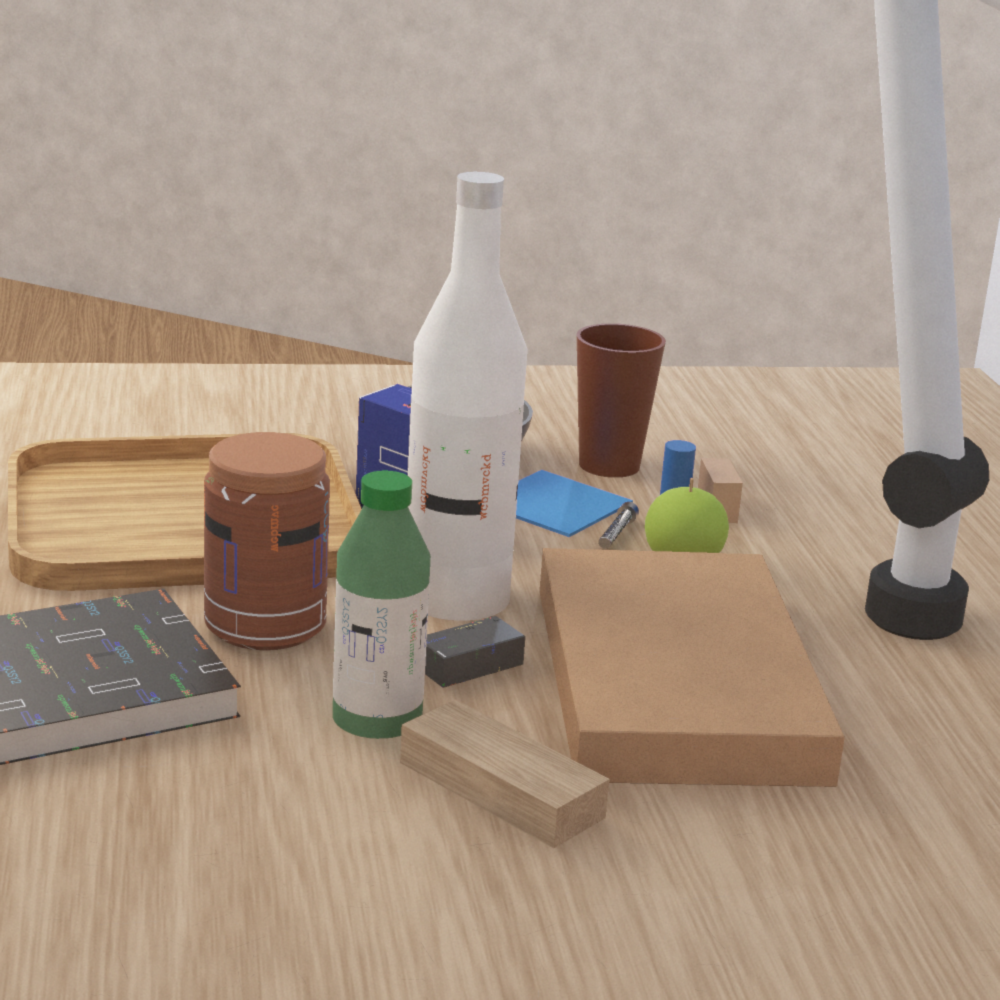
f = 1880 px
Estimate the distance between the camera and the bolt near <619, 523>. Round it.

1.4 meters

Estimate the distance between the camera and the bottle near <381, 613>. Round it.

1.1 meters

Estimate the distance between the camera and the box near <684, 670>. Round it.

1.2 meters

